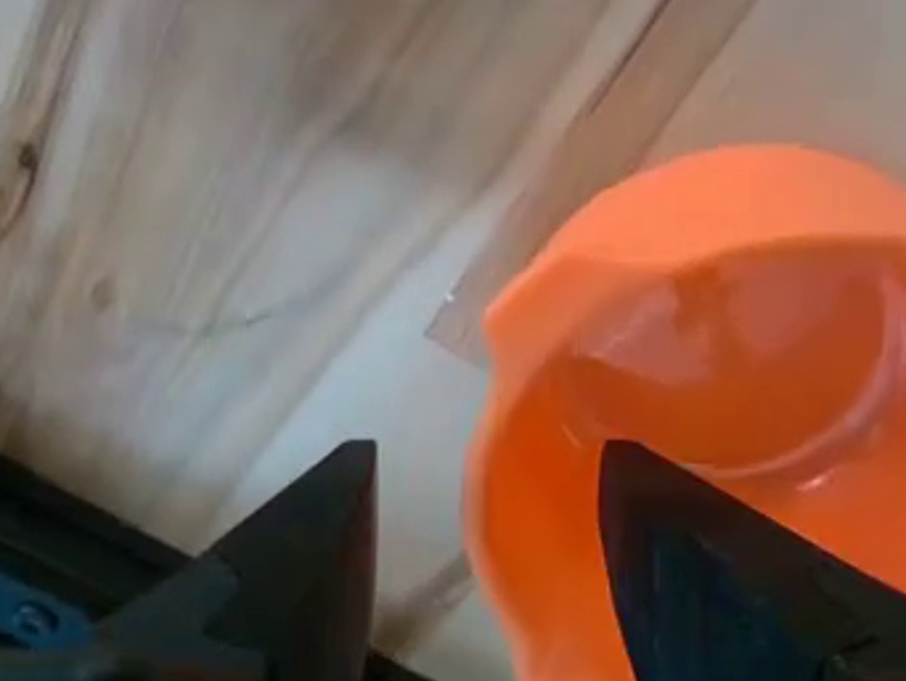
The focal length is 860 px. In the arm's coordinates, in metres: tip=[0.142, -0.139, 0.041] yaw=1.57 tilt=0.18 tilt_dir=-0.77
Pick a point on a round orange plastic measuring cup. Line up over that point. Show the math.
Round orange plastic measuring cup: at (814, 446)
Spot straight below the gripper: (502, 465)
Offset right in the image ~ 0.056 m
Offset up in the image ~ -0.025 m, ignoring height (the point only appears above the landing spot because of the viewpoint)
Image right, in the arm's axes = (cos(yaw), sin(yaw)) = (cos(1.57), sin(1.57)) = (0.001, 1.000)
Image up, in the arm's axes = (-sin(yaw), cos(yaw)) = (-1.000, 0.001)
Move = offset right * image right + offset up * image up = 0.056 * (0.001, 1.000) + (-0.025) * (-1.000, 0.001) = (0.025, 0.056) m
Target = tip + move = (0.142, -0.139) + (0.025, 0.056) = (0.167, -0.083) m
Distance to move = sqrt(0.025**2 + 0.056**2) = 0.061 m
Lined up before the move (within 0.02 m)? 0.061 >= 0.02, so no
